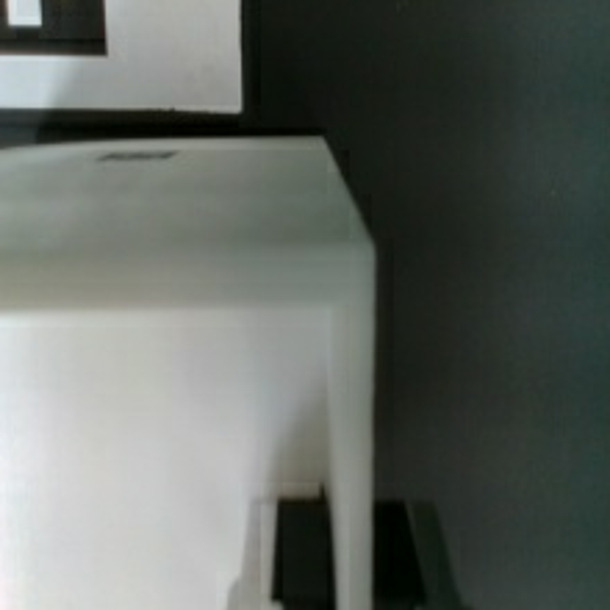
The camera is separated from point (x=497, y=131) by 6.7 inches.
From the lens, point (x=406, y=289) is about 7.0 inches away.
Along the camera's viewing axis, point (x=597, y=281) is 7.0 inches out.
